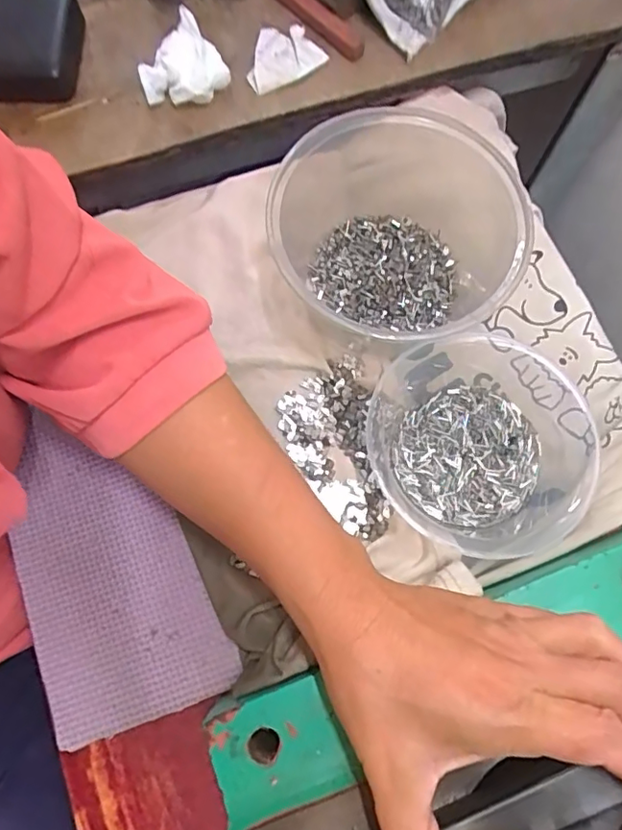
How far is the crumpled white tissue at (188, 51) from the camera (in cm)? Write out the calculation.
Opposite edges: (179, 6), (230, 81)
Real span ≈ 5.8 cm
Span in the image = sqrt((230 - 179)^2 + (81 - 6)^2) = 91 px
Focal length ≈ 550 px
Depth = focal length * real span / span in the image = 550 * 5.8 / 91 = 35.1 cm
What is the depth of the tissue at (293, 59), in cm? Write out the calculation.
Opposite edges: (253, 90), (319, 46)
Real span ≈ 5.3 cm
Span in the image = sqrt((319 - 253)^2 + (90 - 46)^2) = 79 px
Depth = focal length * real span / span in the image = 550 * 5.3 / 79 = 36.9 cm
